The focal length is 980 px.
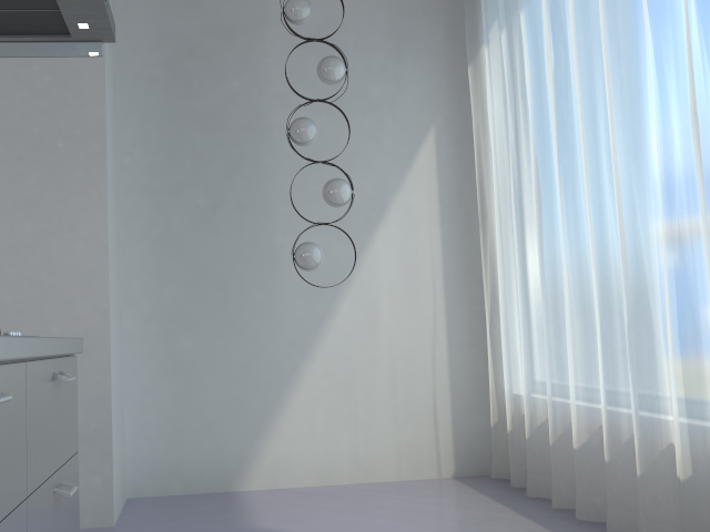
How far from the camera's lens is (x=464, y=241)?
608cm

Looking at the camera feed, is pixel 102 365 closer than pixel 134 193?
Yes

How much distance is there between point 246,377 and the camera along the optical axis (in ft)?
19.1

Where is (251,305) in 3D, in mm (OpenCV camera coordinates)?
(-617, 233, 5846)

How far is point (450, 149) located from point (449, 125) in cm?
15

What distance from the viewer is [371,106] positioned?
6049 mm

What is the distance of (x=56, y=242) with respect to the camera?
15.9 ft

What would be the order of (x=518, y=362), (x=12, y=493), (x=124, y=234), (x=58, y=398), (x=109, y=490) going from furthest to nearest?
(x=124, y=234)
(x=518, y=362)
(x=109, y=490)
(x=58, y=398)
(x=12, y=493)

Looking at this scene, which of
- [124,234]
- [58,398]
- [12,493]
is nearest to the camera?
[12,493]

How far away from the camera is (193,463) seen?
5726 mm

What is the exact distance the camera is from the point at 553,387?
4752 millimetres

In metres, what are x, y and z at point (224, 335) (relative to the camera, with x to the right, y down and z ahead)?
(-0.77, 0.41, 5.81)

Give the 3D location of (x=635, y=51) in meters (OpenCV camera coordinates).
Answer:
(1.08, -0.83, 3.81)

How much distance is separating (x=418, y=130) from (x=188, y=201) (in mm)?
1486

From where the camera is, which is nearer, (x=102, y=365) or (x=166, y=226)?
(x=102, y=365)

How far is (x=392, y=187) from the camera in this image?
19.8ft

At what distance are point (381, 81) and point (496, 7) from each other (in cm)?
92

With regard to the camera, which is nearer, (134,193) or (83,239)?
(83,239)

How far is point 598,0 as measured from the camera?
13.7ft

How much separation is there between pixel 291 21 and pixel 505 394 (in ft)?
7.71

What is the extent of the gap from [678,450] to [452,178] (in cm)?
288

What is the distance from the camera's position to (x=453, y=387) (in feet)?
19.7

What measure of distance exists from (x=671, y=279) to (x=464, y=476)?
2.77 m
